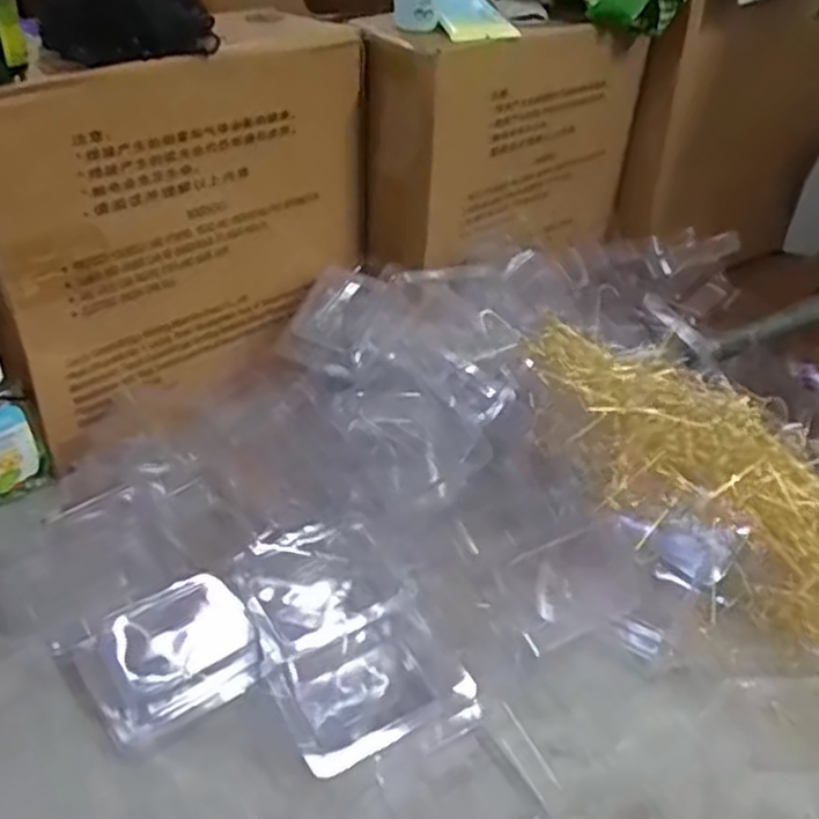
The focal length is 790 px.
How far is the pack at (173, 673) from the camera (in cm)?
42.5
